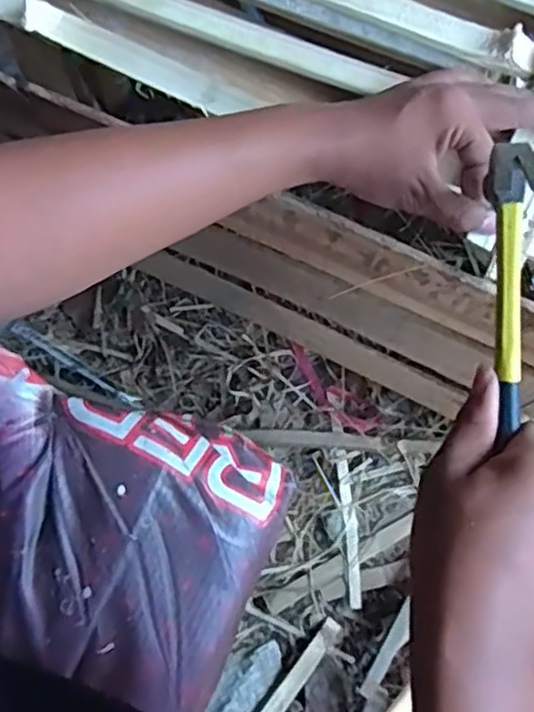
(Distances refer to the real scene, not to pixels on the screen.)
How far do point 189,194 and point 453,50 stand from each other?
0.746ft

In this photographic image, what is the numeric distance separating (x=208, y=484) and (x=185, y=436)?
0.135ft

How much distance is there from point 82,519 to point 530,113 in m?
0.414

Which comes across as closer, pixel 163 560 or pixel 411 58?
pixel 411 58

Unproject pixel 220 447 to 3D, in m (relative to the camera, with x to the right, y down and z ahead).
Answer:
(-0.036, 0.069, 0.598)

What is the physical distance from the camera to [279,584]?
803mm

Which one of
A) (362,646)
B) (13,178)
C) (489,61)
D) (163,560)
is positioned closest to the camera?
(13,178)

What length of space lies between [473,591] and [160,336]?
536 millimetres

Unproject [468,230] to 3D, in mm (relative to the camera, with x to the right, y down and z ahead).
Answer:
(128, -81, 448)

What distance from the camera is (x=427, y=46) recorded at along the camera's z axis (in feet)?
1.573

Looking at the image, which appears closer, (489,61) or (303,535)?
(489,61)

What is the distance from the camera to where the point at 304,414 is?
797 mm

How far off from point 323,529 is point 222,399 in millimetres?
174

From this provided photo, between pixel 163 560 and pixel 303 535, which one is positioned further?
pixel 303 535

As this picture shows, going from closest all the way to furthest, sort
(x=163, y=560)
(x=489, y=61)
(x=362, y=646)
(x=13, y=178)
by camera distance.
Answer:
(x=13, y=178), (x=489, y=61), (x=163, y=560), (x=362, y=646)

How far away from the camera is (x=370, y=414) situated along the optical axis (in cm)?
81.0

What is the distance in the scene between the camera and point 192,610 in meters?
0.555

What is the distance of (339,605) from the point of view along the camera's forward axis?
79.8cm

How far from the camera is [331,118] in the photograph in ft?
1.376

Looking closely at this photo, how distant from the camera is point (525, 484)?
1.088 ft

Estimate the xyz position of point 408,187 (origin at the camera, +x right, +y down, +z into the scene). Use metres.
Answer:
(0.087, -0.104, 0.429)

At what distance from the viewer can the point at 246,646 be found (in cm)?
79.3
